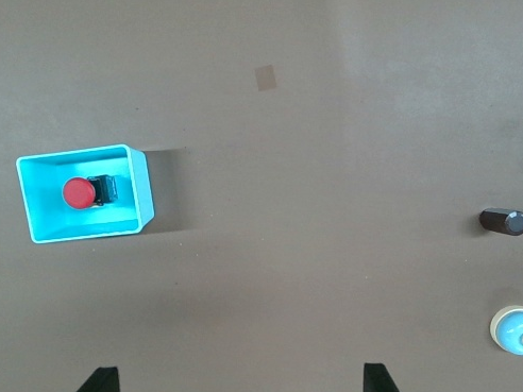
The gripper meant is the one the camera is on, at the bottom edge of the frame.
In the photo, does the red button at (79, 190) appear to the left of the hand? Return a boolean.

true

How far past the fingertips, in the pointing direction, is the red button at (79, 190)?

0.338 metres in the pointing direction.

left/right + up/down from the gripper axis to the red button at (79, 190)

It's 0.221 metres left and 0.067 metres up.

